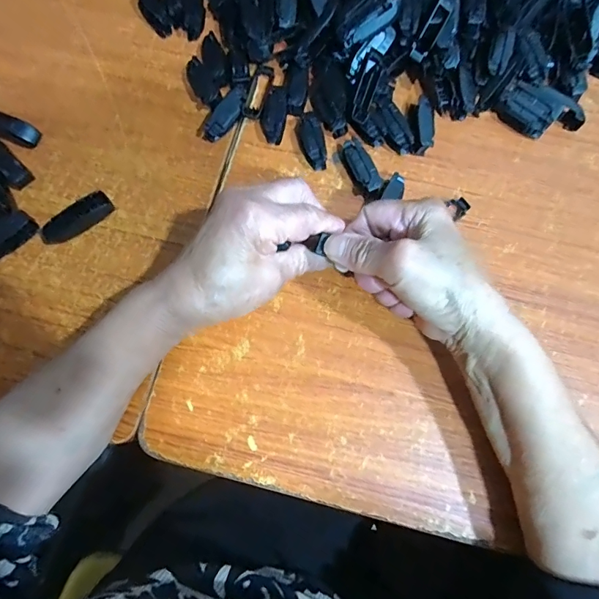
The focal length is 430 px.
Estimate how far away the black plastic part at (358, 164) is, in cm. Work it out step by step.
Endpoints: (345, 141), (375, 195)
True size ≈ 5.1 cm
Apparent size = √((375 − 345)² + (195 − 141)²) = 62 px
Distance from the camera = focal length × true size ÷ apparent size = 430 × 5.1 ÷ 62 = 35.4 cm
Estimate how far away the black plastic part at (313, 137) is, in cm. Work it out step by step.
Endpoints: (306, 112), (318, 170)
True size ≈ 5.0 cm
Apparent size = √((318 − 306)² + (170 − 112)²) = 59 px
Distance from the camera = focal length × true size ÷ apparent size = 430 × 5.0 ÷ 59 = 36.4 cm
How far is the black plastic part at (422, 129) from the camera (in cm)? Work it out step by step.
Endpoints: (422, 95), (424, 153)
True size ≈ 4.9 cm
Apparent size = √((424 − 422)² + (153 − 95)²) = 58 px
Distance from the camera = focal length × true size ÷ apparent size = 430 × 4.9 ÷ 58 = 36.3 cm
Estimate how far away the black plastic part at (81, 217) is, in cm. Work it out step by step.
Endpoints: (43, 241), (109, 198)
True size ≈ 6.3 cm
Apparent size = √((109 − 43)² + (241 − 198)²) = 79 px
Distance from the camera = focal length × true size ÷ apparent size = 430 × 6.3 ÷ 79 = 34.3 cm
